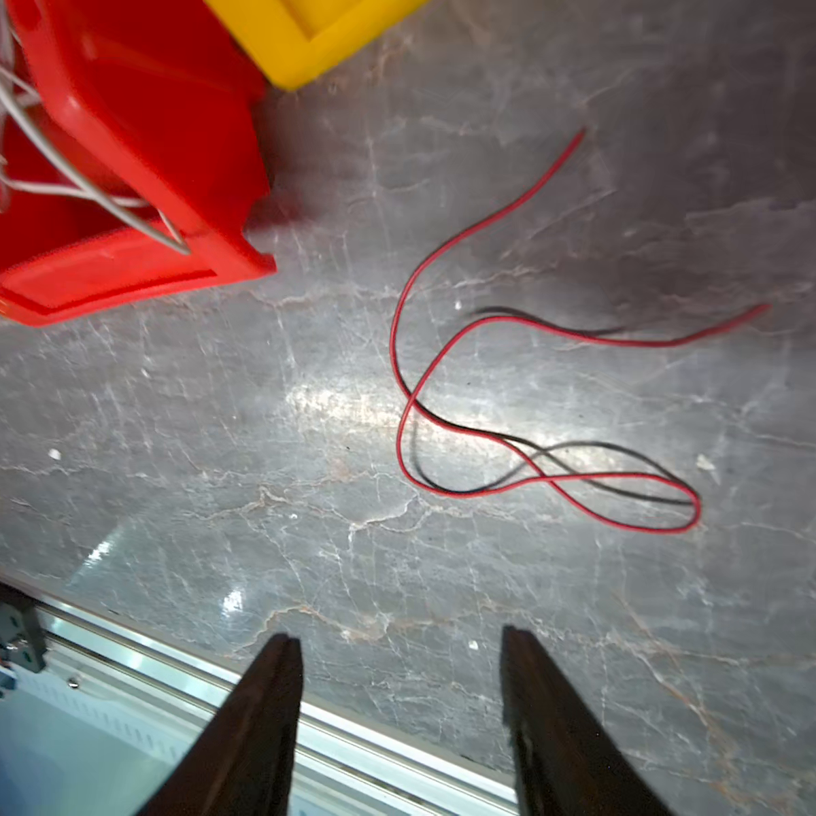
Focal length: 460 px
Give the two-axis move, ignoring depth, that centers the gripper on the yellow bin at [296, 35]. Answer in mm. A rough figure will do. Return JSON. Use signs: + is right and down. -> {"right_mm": -26, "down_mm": -112}
